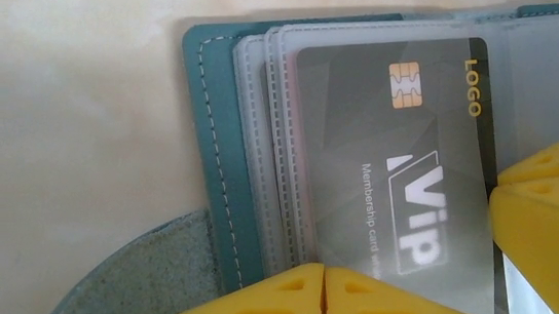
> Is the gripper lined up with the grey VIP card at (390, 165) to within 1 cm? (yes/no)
No.
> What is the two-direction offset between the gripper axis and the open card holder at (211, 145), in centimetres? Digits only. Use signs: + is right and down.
(-2.5, -3.1)
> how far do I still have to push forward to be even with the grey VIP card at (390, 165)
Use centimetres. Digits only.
2.0
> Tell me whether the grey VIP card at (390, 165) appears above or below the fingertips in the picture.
Above.
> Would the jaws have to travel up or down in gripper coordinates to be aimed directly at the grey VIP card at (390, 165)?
up
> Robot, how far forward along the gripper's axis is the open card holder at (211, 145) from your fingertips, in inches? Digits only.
0.4
